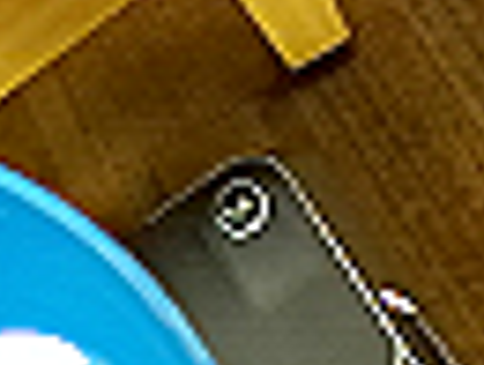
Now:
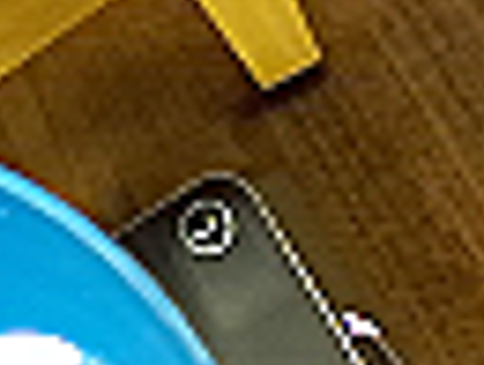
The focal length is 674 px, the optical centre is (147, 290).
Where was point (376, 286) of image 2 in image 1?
[408, 264]
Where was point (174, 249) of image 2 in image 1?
[208, 232]
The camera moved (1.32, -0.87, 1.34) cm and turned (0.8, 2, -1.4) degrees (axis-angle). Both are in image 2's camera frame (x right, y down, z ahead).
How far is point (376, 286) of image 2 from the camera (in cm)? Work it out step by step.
Same point in image 1: (408, 264)
Lens distortion: small
Without the rotation = (408, 264) rotated by (-0.8, -2, 1.4) degrees = (382, 280)
Disparity in x = 382 - 376 = 6 px, too small to triangulate
Estimated depth ≈ 85.1 cm
